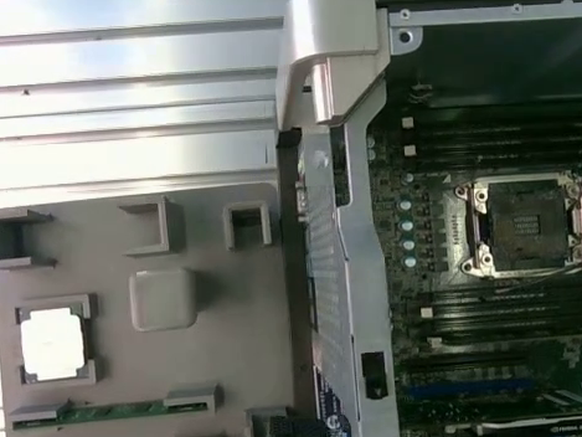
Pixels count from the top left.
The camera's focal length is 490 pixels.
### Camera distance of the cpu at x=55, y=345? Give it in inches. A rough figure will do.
It's 13 inches away.

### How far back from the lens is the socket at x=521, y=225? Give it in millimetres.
373 millimetres or so.

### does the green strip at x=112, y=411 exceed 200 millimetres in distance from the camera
Yes.

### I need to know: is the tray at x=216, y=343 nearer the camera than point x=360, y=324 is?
No.

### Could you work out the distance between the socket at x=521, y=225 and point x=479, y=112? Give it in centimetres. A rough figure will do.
Just about 9 centimetres.

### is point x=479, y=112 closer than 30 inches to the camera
Yes.

